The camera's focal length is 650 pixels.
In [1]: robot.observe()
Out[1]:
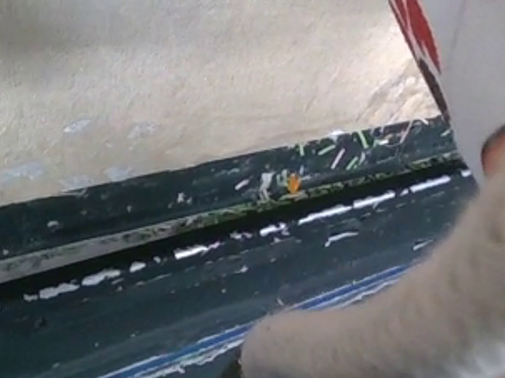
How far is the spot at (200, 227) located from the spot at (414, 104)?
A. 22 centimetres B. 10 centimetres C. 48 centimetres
B. 10 centimetres

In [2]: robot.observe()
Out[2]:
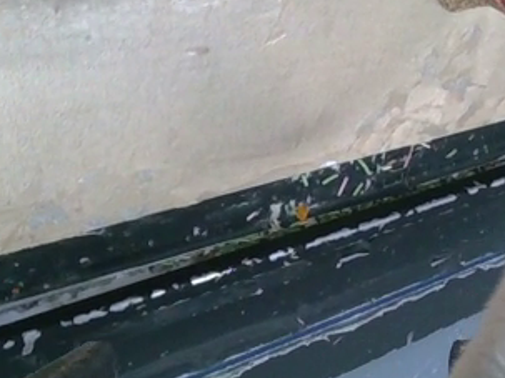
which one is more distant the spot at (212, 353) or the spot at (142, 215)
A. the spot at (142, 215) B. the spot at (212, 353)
B. the spot at (212, 353)

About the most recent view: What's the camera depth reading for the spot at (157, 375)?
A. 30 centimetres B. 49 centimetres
A. 30 centimetres

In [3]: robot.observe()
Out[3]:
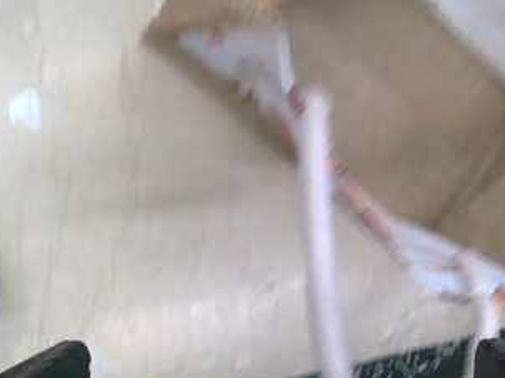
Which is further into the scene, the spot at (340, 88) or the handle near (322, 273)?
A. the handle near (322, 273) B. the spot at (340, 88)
B. the spot at (340, 88)

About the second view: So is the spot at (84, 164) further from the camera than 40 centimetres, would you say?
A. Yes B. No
B. No

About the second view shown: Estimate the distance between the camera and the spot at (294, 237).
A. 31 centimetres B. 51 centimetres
A. 31 centimetres

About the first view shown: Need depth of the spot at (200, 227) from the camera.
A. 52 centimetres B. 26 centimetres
B. 26 centimetres

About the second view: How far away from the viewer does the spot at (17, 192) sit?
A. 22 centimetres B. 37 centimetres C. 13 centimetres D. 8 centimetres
A. 22 centimetres

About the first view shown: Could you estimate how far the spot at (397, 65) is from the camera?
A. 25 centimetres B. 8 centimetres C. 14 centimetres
A. 25 centimetres

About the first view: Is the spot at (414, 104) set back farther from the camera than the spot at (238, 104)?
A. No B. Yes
B. Yes

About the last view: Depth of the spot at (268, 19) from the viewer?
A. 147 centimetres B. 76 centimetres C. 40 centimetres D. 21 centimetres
D. 21 centimetres

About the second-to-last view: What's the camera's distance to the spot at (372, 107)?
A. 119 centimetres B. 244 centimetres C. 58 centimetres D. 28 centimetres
D. 28 centimetres

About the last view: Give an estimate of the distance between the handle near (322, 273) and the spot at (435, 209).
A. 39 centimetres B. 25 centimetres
B. 25 centimetres

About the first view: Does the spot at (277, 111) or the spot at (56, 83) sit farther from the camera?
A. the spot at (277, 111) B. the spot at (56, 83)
A. the spot at (277, 111)

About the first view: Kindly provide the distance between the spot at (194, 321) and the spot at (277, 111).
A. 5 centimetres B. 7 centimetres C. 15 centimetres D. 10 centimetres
D. 10 centimetres

